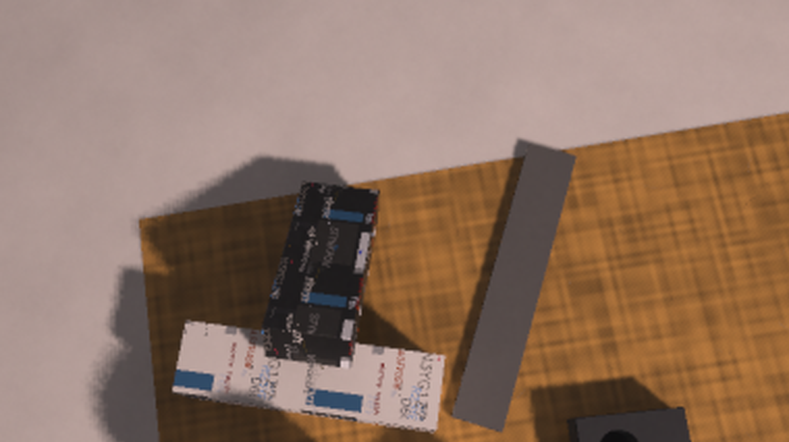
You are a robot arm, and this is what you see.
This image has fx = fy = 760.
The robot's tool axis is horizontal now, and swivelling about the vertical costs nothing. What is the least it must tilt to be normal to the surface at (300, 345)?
27°
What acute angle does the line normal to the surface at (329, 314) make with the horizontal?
64°
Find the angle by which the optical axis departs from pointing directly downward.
17°
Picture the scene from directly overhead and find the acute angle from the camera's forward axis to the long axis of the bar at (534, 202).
17°
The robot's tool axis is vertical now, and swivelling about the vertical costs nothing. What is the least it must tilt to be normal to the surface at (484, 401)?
0°
